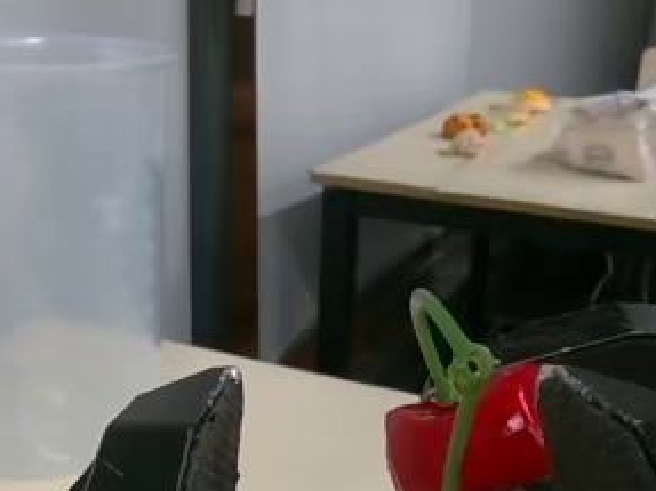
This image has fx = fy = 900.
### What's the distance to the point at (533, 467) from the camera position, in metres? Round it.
Depth: 0.10 m.

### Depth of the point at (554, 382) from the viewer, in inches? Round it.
Around 4 in.

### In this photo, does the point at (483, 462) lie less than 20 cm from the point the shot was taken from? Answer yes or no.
Yes

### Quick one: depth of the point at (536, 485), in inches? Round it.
I'd estimate 4 in.

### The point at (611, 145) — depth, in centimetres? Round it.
Approximately 143 cm.

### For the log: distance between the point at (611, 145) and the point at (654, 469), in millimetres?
I'd say 1428 mm.

